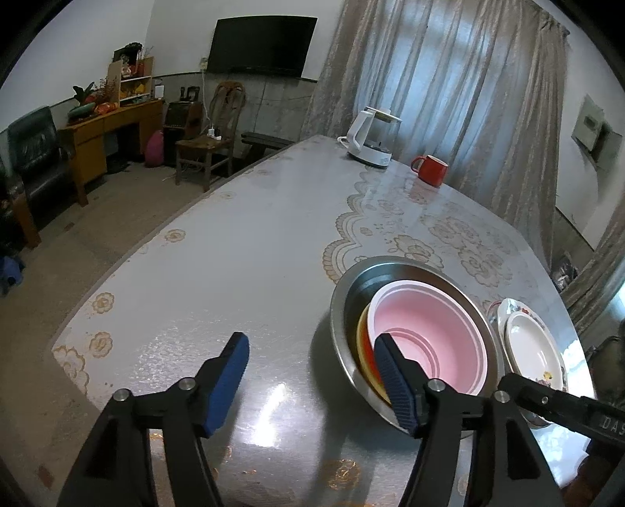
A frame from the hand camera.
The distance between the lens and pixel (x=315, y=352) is 0.195 meters.
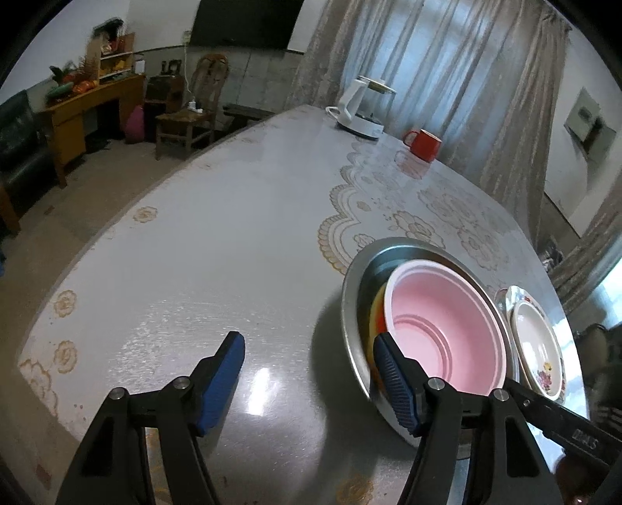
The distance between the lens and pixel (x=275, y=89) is 1.551 meters.
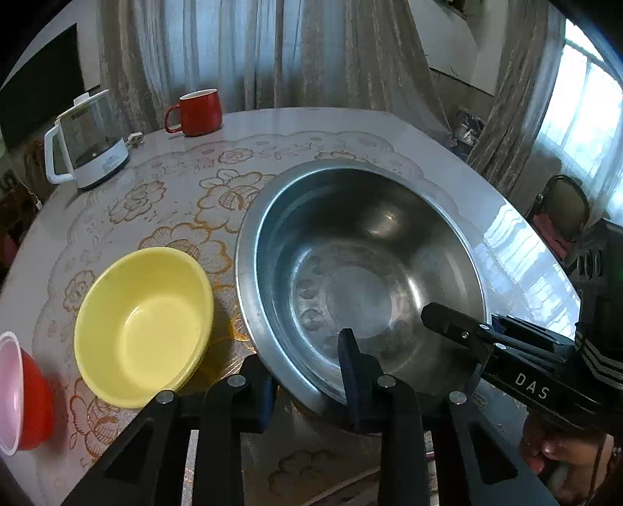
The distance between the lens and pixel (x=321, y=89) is 1.223 meters.
